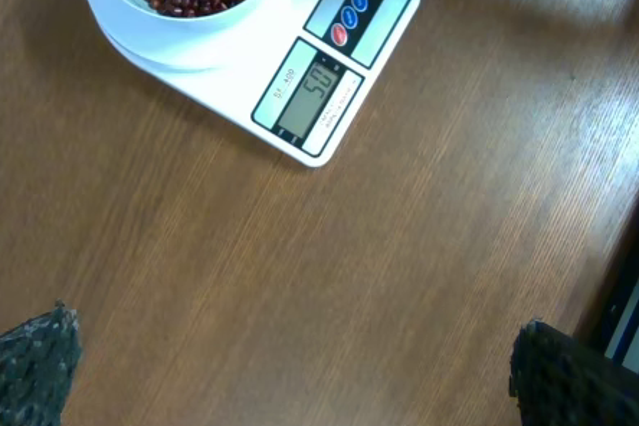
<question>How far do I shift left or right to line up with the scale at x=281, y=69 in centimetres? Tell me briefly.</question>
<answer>Maybe 1.5 centimetres to the left.</answer>
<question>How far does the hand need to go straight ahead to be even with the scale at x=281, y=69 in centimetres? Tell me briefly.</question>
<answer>25.4 centimetres more.</answer>
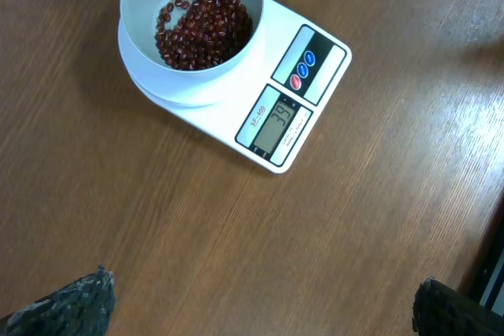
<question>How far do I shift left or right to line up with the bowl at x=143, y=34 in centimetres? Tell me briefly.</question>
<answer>Maybe 11.6 centimetres to the left.</answer>
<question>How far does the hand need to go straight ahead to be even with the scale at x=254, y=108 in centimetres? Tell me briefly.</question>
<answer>25.3 centimetres more.</answer>
